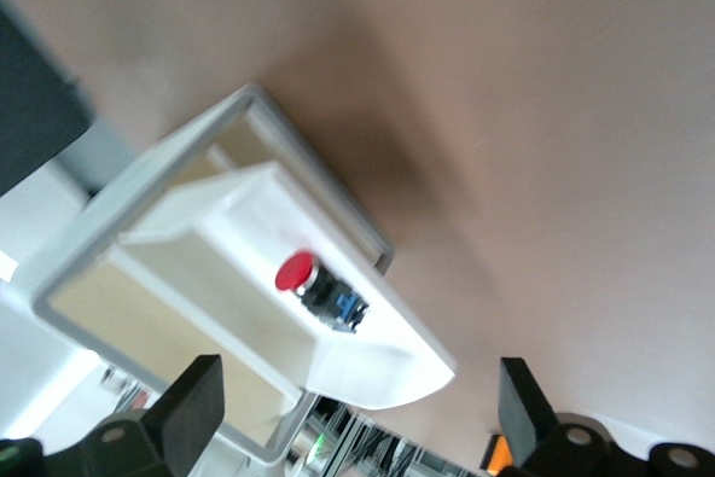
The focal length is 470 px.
The off-center distance of the metal screw seen at (680, 457) from the gripper centerline is 2.8in to the right.
The distance from the camera to the red-capped button seen at (296, 269) is 15.7in.
From the hand's current position, the red-capped button seen at (296, 269) is to the left.
